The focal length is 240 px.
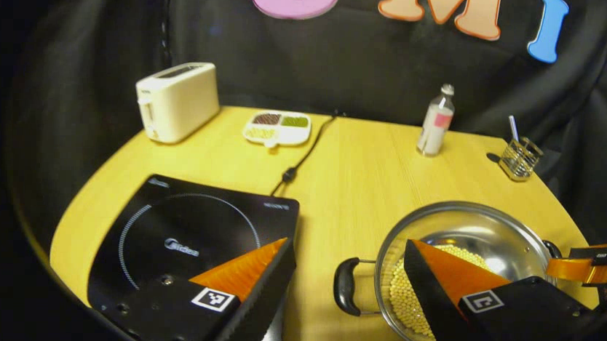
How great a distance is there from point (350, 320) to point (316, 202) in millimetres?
216

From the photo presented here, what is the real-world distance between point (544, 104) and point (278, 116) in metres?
0.84

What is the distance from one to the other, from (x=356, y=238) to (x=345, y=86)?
18.18 inches

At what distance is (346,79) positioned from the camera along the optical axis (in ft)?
1.88

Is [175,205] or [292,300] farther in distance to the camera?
[175,205]

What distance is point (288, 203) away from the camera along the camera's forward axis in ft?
1.01

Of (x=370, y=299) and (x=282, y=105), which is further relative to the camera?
(x=282, y=105)

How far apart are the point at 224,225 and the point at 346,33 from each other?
543 mm

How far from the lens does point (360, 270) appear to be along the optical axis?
27.3 cm

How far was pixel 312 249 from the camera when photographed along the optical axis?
0.30 metres

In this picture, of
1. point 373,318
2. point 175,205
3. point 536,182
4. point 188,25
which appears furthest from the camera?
point 188,25

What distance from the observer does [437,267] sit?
10.3 cm

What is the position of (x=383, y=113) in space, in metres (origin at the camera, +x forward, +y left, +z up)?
(0.611, -0.224, 0.182)

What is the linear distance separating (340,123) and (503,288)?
0.58m

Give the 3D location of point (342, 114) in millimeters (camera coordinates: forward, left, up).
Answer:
(647, -110, 183)

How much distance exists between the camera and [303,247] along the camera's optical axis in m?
0.31

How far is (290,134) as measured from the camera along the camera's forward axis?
0.53 m

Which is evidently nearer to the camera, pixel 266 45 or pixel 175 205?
pixel 175 205

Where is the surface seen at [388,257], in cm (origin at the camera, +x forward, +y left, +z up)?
(20.7, -7.9, -10.1)

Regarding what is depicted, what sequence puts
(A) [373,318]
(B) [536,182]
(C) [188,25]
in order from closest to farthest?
(A) [373,318], (B) [536,182], (C) [188,25]

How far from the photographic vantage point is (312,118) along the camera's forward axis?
0.63 meters

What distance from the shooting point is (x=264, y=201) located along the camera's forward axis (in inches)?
12.11

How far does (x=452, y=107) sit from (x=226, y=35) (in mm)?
650
